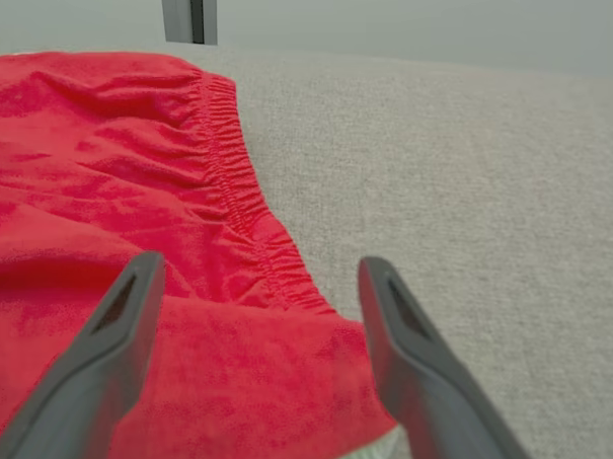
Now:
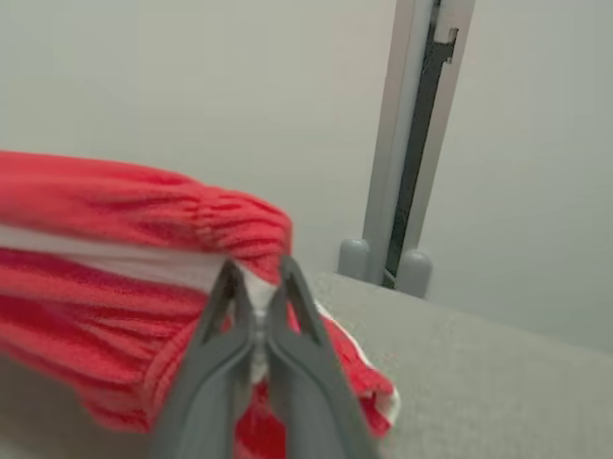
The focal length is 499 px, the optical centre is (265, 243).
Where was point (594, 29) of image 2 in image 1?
out of view
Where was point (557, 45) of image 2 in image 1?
out of view
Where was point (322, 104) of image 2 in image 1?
out of view
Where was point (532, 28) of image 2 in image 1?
out of view
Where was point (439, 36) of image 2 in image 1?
out of view
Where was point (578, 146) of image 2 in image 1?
out of view
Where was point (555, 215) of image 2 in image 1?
out of view
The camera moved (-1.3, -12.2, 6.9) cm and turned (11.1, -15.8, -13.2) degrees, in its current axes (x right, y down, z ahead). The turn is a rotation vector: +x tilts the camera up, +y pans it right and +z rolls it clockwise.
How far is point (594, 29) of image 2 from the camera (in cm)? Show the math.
Match in image 1: out of view, so can't triangulate
Depth by eye ≈ 45.1 cm
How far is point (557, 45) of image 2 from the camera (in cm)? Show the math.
Match in image 1: out of view, so can't triangulate
Depth by eye ≈ 46.8 cm
